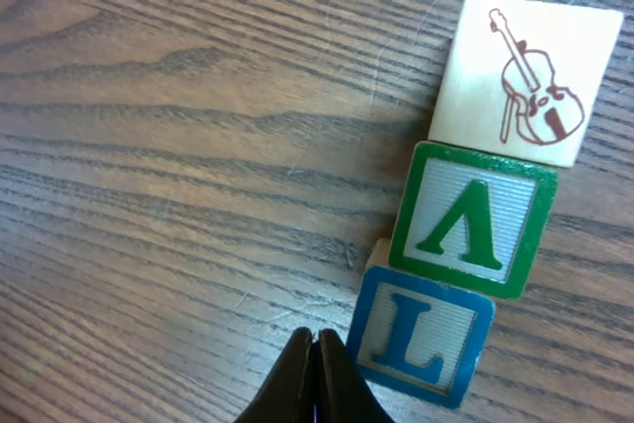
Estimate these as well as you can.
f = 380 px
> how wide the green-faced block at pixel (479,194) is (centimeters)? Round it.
Close to 3 centimeters.
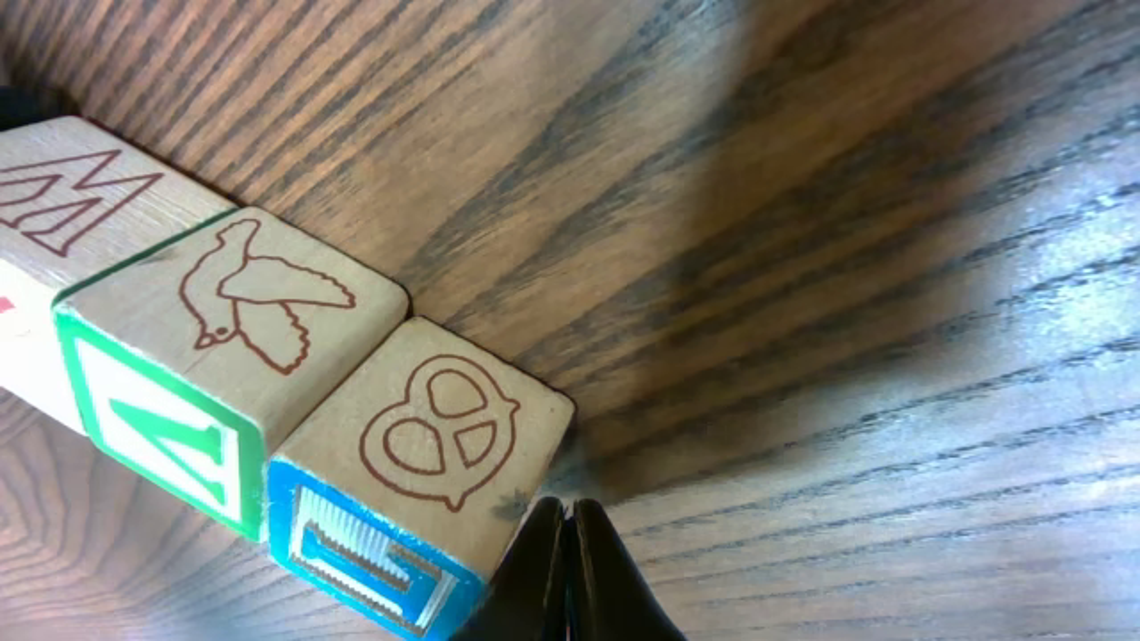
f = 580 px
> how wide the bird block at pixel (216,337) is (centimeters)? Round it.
Close to 3 centimeters.
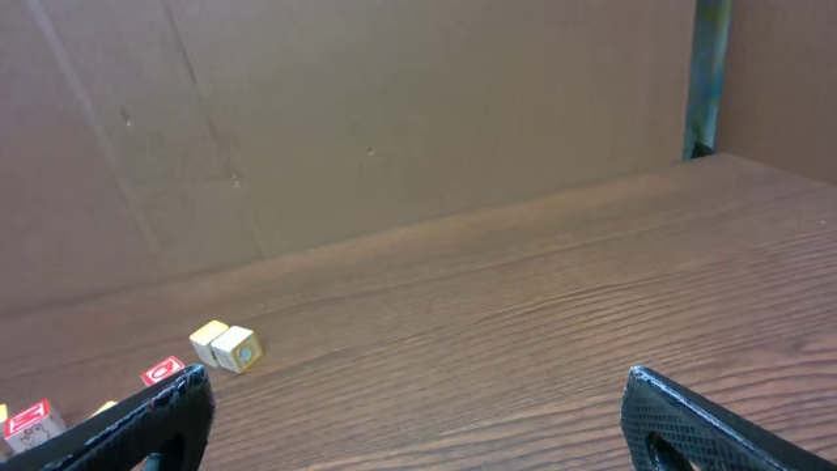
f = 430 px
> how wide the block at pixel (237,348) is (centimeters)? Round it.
Close to 4 centimeters.
